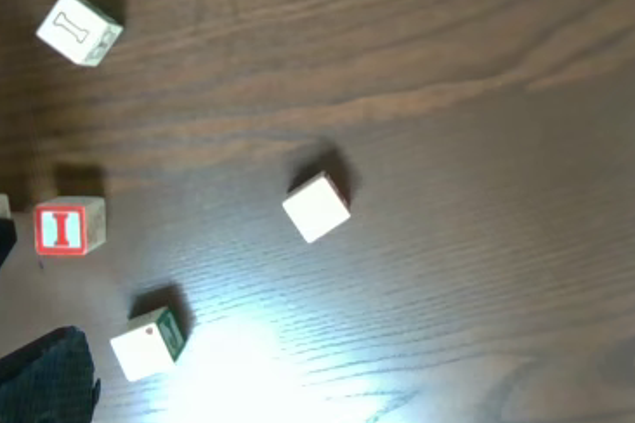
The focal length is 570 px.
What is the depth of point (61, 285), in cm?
36.9
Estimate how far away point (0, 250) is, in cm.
31.3
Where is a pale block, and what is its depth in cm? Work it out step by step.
Pixel: (314, 205)
Endpoints: (293, 223), (340, 192)
Span in pixels = √((340 − 293)² + (223 − 192)²) = 56 px
Real span ≈ 3.3 cm
Distance from the camera = focal length × real span / span in pixels = 570 × 3.3 / 56 = 33.6 cm
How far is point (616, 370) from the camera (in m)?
0.385
